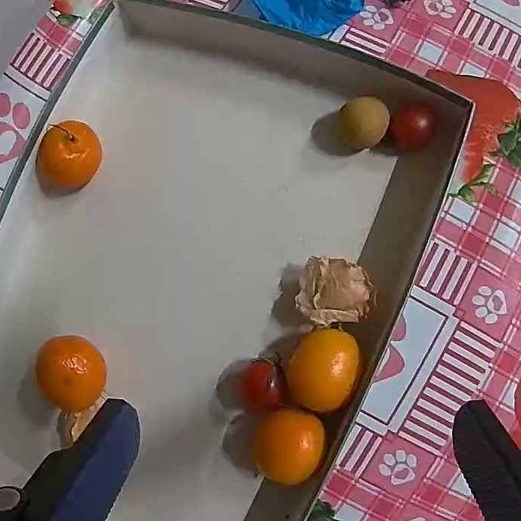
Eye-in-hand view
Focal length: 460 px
<question>Tell me how wide the yellow fruit near (x=325, y=361) is.
[A] 1.4cm
[B] 0.3cm
[C] 3.0cm
[D] 0.6cm</question>
<answer>C</answer>
<question>Distance from the yellow fruit near (x=325, y=361) to the cherry tomato near (x=412, y=124)?
[A] 12.0cm
[B] 18.2cm
[C] 27.7cm</question>
<answer>A</answer>
<question>Find the distance between the yellow fruit near (x=325, y=361) and the camera.
[A] 12.0cm
[B] 7.4cm
[C] 19.5cm
[D] 31.4cm</question>
<answer>C</answer>
<question>camera to the cherry tomato near (x=412, y=124) distance pls
[A] 41.6cm
[B] 21.1cm
[C] 82.2cm</question>
<answer>B</answer>
